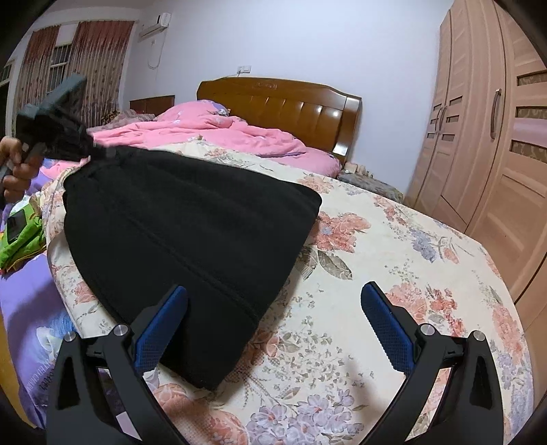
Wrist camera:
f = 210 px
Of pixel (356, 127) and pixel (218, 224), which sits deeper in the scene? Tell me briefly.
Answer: The more distant is pixel (356, 127).
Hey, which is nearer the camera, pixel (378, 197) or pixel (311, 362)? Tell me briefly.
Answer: Pixel (311, 362), by the look of it.
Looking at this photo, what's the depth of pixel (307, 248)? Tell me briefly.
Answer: The depth is 10.8 inches.
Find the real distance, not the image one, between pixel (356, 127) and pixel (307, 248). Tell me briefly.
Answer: I get 69.2 inches.
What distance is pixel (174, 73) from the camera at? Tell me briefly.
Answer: Looks like 86.8 inches.
